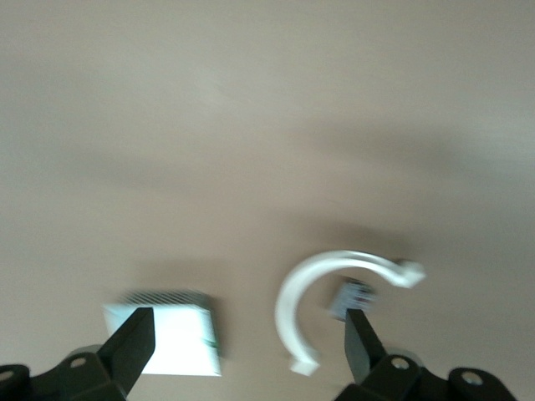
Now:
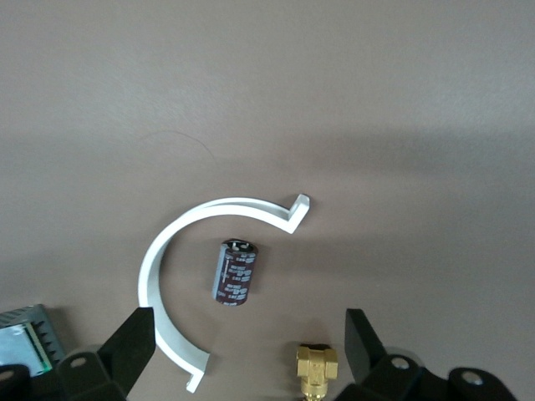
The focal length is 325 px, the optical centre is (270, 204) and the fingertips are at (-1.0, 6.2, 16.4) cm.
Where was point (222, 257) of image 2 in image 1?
[342, 290]
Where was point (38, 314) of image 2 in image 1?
[205, 301]
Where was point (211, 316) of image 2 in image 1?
[323, 326]
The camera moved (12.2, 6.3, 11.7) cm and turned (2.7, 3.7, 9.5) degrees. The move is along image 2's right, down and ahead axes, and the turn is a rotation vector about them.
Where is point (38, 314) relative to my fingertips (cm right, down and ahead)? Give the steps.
In image 1: (205, 301)
Lens distortion: small
Without the rotation = (205, 301) rotated by (-2.7, -3.7, -9.5) degrees = (201, 331)
Parallax in x = 201 - 38 = 163 px
Pixels from centre = 201 - 270 = -69 px
Depth = (focal length * move right - pixels from centre * move ahead) / parallax = (325 * 12.2 - (-69) * 11.7) / 163 = (3965 - (-807.3)) / 163 = 4772.3 / 163 = 29.3 cm
Right of the camera ≈ -21.1 cm
Down from the camera ≈ 10.1 cm
From the fingertips = (right, down, depth) - fingertips = (-21.1, 10.1, 29.3) - (-1.0, 6.2, 16.4) = (-20.1, 3.9, 12.9) cm
Between the fingers? no
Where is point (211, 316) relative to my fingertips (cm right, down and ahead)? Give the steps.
In image 1: (323, 326)
Lens distortion: small
Without the rotation = (323, 326) rotated by (-2.7, -3.7, -9.5) degrees = (323, 333)
Parallax in x = 323 - 211 = 112 px
Pixels from centre = 323 - 270 = 53 px
Depth = (focal length * move right - pixels from centre * move ahead) / parallax = (325 * 12.2 - 53 * 11.7) / 112 = (3965 - 620.1) / 112 = 3344.9 / 112 = 29.9 cm
Right of the camera = (x - centre x) * depth / focal length = (211 - 270) * 29.9 / 325 = -5.4 cm
Down from the camera = (y - centre y) * depth / focal length = (316 - 204) * 29.9 / 325 = 10.3 cm
From the fingertips = (right, down, depth) - fingertips = (-5.4, 10.3, 29.9) - (-1.0, 6.2, 16.4) = (-4.4, 4.1, 13.5) cm
Between the fingers? no
